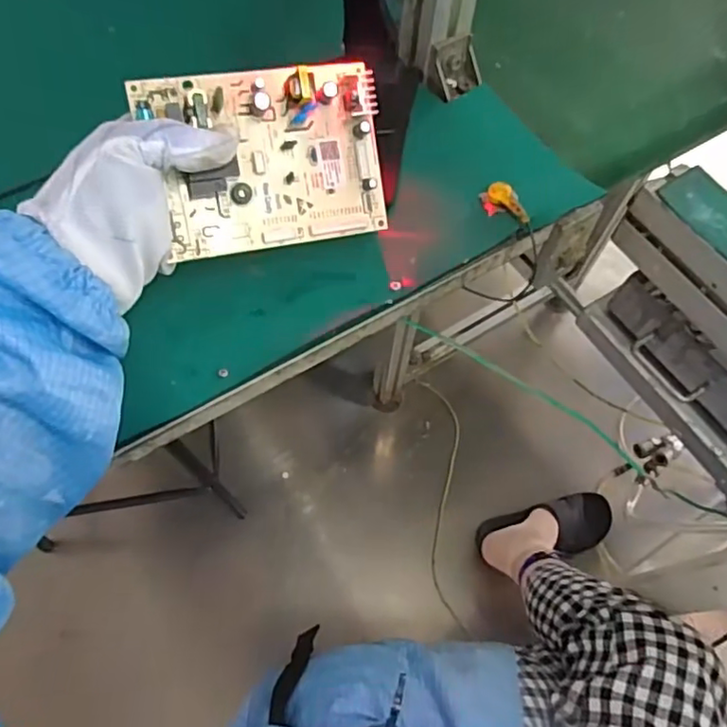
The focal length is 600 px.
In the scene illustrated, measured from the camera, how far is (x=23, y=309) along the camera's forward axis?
0.902 ft

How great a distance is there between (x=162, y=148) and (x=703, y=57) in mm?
467

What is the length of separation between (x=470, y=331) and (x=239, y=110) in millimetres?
810

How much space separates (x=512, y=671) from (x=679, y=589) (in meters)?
0.199

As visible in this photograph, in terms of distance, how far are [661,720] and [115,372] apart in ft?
1.732

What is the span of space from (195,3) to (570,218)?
427 mm

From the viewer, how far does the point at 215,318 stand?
0.381 metres

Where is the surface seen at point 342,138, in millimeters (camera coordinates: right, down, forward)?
(-14, -138, 363)

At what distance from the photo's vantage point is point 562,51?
50.0 centimetres

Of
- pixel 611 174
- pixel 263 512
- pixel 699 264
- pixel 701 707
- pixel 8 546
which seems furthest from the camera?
pixel 263 512

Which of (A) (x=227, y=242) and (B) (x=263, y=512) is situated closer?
(A) (x=227, y=242)

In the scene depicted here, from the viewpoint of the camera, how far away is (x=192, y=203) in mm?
339

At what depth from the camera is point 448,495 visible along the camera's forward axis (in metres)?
1.090

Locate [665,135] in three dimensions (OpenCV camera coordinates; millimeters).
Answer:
(243, -184, 483)

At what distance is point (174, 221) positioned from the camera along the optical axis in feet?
1.107

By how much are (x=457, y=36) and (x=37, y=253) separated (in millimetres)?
358

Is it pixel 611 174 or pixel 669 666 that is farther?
pixel 669 666

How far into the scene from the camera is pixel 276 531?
3.499 feet

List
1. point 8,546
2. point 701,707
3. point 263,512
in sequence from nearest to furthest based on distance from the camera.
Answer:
point 8,546
point 701,707
point 263,512

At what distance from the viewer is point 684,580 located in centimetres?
60.2

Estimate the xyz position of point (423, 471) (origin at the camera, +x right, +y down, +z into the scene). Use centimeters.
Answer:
(11.3, 20.5, 114.1)

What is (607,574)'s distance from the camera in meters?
1.029

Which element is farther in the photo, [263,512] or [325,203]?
[263,512]
